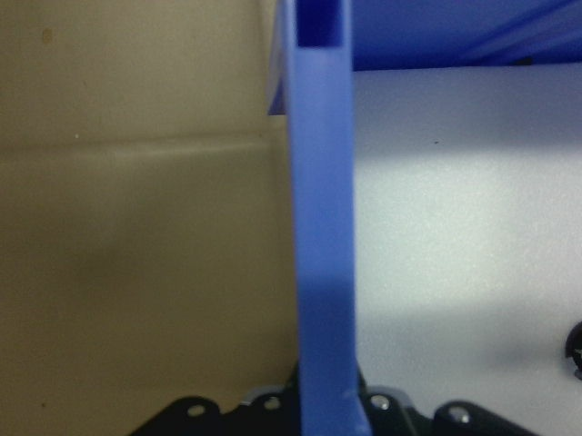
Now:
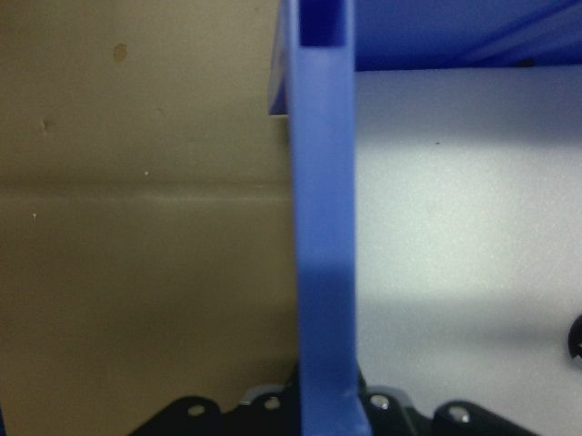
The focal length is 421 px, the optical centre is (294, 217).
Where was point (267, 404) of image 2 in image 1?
on the gripper
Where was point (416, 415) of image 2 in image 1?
on the gripper
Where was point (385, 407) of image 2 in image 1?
on the gripper
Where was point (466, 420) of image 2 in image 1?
on the gripper
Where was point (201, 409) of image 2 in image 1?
on the gripper
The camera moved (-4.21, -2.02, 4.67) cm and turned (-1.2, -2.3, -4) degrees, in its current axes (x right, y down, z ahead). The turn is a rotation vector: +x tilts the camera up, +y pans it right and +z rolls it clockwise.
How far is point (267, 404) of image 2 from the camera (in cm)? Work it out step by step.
In image 1: it moves with the camera, so can't triangulate
Estimated depth ≈ 11.4 cm
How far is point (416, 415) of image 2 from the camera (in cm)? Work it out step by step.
In image 1: it moves with the camera, so can't triangulate
Estimated depth ≈ 11.4 cm
